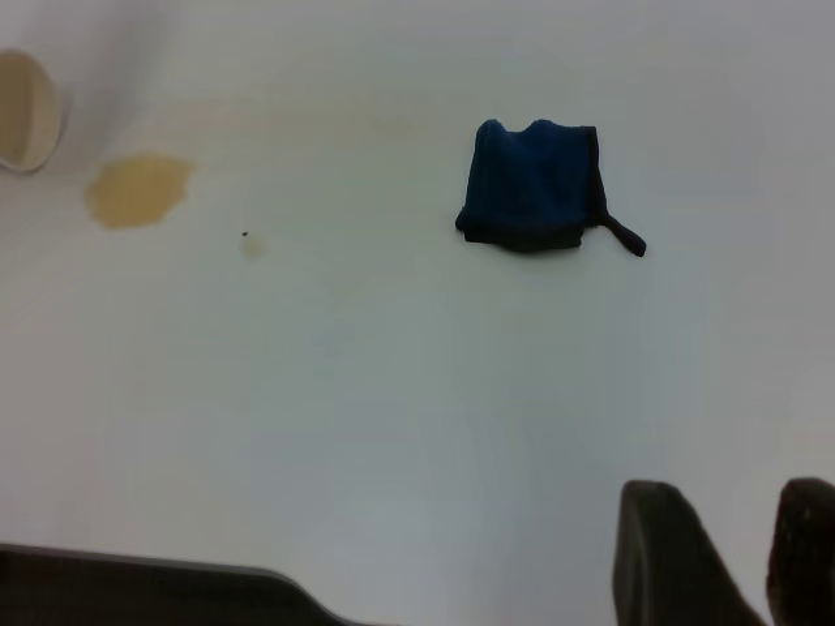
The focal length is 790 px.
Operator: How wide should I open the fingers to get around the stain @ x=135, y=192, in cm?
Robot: about 7.8 centimetres
